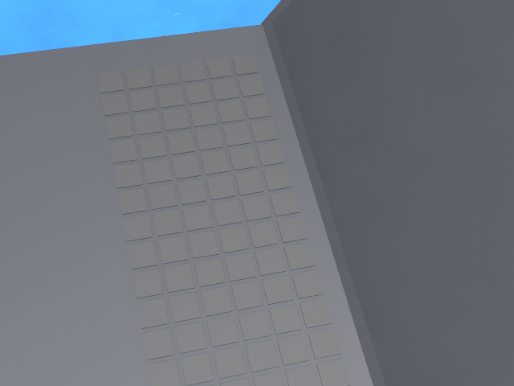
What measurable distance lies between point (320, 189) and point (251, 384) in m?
0.134

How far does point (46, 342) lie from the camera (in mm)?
439

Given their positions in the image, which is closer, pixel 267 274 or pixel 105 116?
pixel 267 274

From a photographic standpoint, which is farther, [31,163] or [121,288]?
[31,163]

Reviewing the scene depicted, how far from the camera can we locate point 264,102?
1.754 ft

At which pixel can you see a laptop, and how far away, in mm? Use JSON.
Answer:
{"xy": [264, 203], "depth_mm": 496}

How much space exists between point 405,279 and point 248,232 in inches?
4.17

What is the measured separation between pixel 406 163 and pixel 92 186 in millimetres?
197

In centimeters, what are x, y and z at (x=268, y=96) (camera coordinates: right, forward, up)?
(0.8, 53.8, 6.7)

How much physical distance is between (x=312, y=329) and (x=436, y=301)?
0.265 feet

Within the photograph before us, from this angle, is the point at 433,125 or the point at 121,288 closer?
the point at 433,125

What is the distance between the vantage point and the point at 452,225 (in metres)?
0.410

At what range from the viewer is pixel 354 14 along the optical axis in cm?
48.9

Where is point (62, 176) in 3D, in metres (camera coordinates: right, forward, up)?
(-0.124, 0.492, 0.010)

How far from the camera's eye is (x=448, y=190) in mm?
415

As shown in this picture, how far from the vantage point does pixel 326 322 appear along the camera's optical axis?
460 mm

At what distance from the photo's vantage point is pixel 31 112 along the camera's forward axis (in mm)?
514

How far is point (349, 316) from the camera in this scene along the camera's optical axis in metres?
0.464
